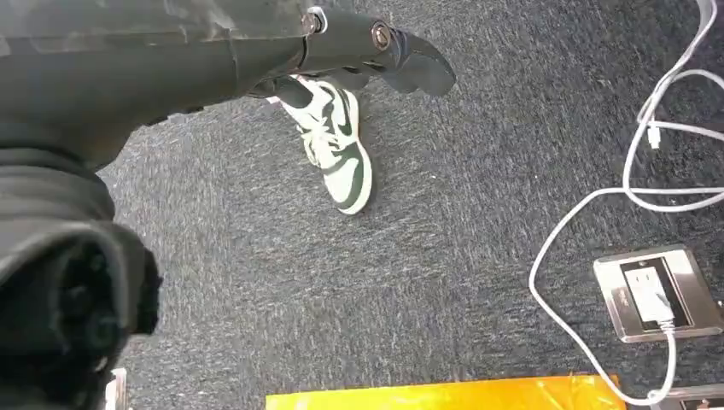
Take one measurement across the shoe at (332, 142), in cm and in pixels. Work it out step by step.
Physical size ≈ 9.9 cm
Opposite edges: (307, 155), (357, 131)
Size in the image = sqrt((357 - 307)^2 + (155 - 131)^2) = 55 px
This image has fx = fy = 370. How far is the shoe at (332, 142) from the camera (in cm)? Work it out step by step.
Depth = focal length * physical size / size in the image = 370 * 9.9 / 55 = 66.6 cm
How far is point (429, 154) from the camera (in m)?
0.599
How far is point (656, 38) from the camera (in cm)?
48.0
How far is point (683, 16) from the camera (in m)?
0.472
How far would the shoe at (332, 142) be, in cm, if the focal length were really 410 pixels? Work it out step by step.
Depth = focal length * physical size / size in the image = 410 * 9.9 / 55 = 73.8 cm
